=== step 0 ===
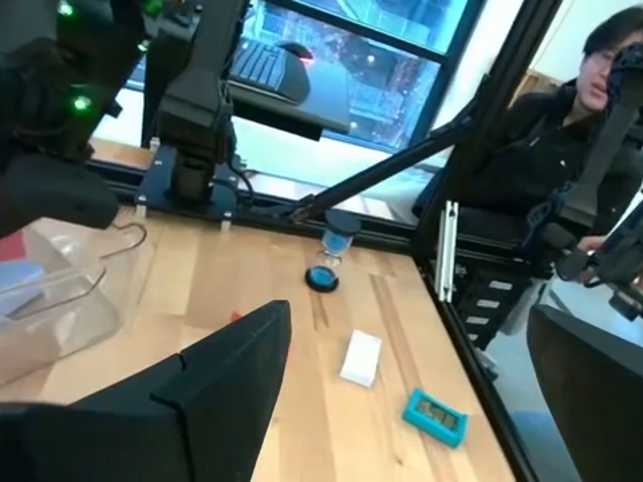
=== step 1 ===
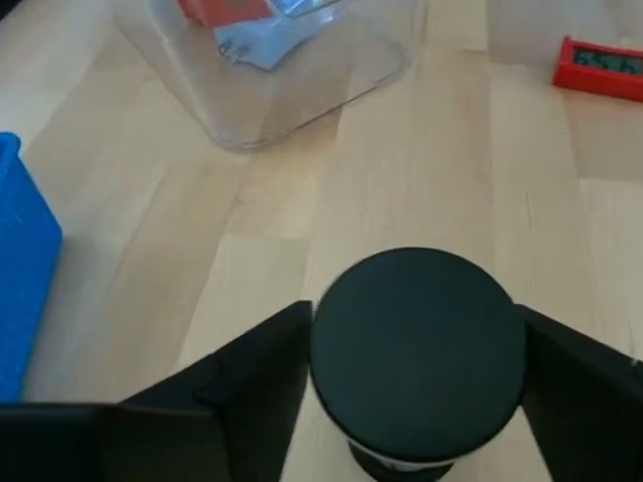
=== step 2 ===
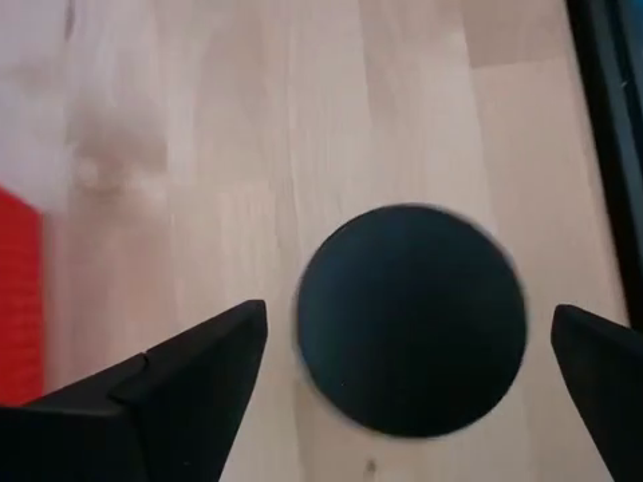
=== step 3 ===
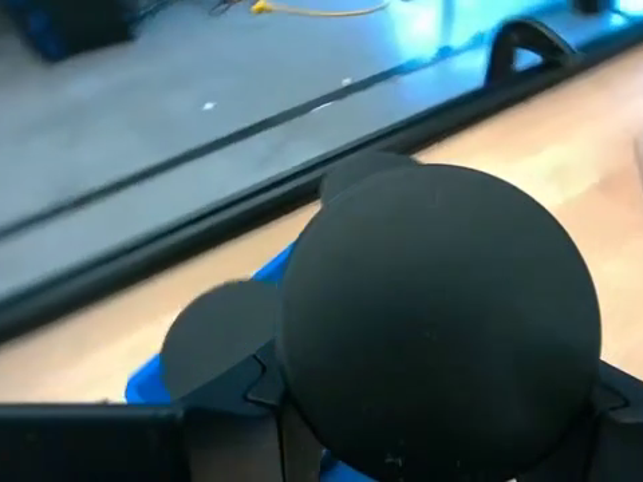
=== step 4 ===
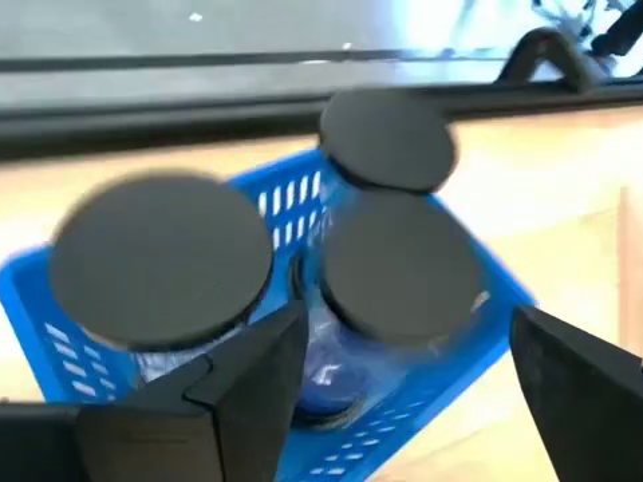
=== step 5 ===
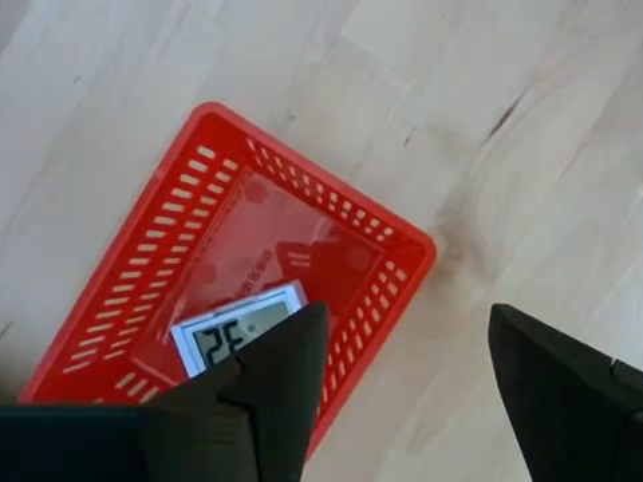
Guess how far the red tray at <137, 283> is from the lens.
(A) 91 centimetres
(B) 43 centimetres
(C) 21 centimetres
(C) 21 centimetres

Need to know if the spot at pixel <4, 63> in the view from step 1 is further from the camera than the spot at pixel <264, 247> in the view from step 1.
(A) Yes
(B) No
(A) Yes

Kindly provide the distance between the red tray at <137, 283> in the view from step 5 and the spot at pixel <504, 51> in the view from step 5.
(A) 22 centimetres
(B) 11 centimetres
(A) 22 centimetres

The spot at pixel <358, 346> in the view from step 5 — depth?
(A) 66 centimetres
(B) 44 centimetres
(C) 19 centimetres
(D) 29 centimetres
(C) 19 centimetres

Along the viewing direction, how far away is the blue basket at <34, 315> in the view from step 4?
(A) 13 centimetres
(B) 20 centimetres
(A) 13 centimetres

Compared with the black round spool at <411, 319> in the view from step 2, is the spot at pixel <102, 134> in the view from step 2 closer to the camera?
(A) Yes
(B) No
(B) No

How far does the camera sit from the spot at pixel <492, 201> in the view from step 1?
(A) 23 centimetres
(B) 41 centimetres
(A) 23 centimetres

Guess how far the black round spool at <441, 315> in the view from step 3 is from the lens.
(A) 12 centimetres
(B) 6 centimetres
(B) 6 centimetres

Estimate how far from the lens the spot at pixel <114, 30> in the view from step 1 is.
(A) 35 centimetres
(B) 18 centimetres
(A) 35 centimetres

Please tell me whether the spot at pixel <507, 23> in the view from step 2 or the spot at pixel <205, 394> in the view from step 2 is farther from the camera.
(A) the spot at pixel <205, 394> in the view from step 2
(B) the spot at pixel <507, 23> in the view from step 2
(B) the spot at pixel <507, 23> in the view from step 2

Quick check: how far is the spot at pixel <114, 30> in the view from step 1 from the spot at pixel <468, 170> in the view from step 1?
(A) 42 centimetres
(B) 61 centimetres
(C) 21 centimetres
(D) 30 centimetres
(D) 30 centimetres

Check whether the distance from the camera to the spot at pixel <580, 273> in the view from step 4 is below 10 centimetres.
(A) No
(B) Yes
(A) No

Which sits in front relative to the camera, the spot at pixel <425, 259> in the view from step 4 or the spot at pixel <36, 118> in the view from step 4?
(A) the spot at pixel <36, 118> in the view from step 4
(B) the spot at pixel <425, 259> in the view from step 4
(B) the spot at pixel <425, 259> in the view from step 4

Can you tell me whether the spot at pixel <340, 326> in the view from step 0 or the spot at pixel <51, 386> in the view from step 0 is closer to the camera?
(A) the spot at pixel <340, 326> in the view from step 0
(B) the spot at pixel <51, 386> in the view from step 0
(B) the spot at pixel <51, 386> in the view from step 0

